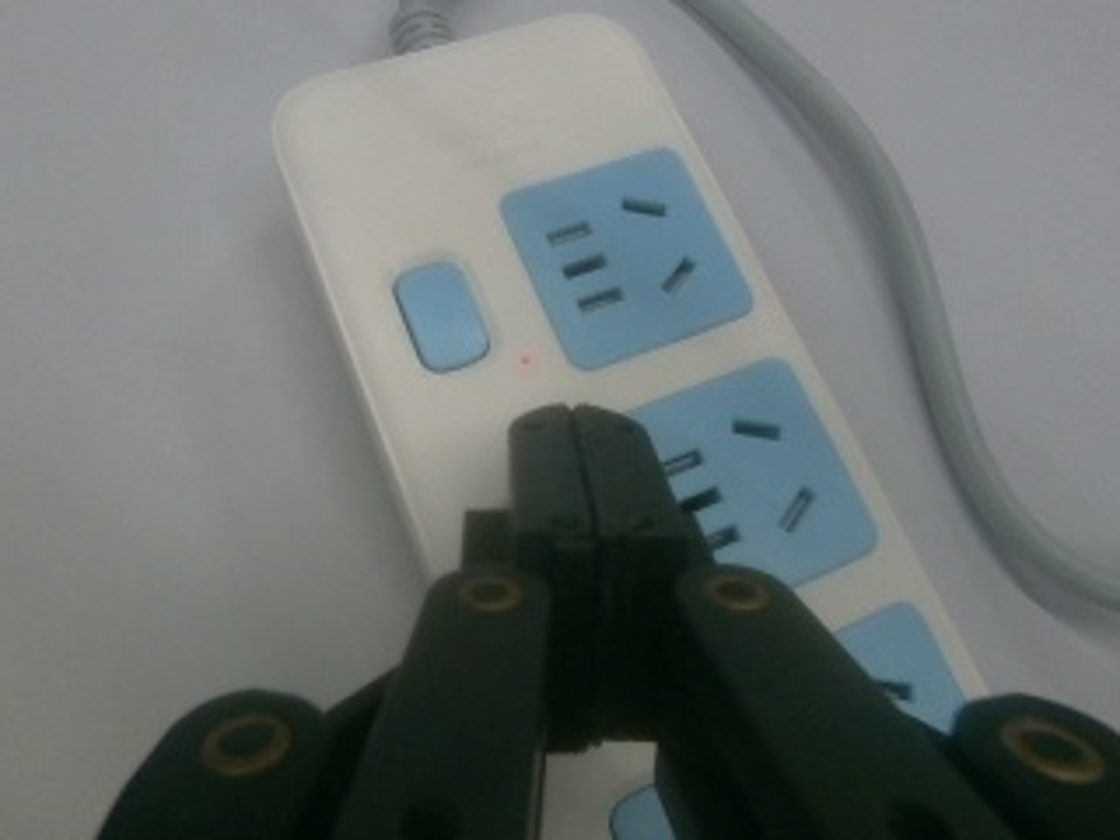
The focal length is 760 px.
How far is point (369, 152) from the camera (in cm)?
12.8
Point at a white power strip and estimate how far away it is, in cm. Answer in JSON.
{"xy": [463, 194], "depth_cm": 12.7}
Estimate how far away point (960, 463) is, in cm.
15.0
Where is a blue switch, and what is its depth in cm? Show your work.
Pixel: (439, 316)
Edge pixels: (421, 267), (462, 364)
Size in pixels = √((462 - 421)² + (364 - 267)²) = 105 px
Actual size ≈ 1.7 cm
Distance from the camera = focal length × actual size / size in pixels = 760 × 1.7 / 105 = 12.3 cm
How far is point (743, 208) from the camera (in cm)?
16.7
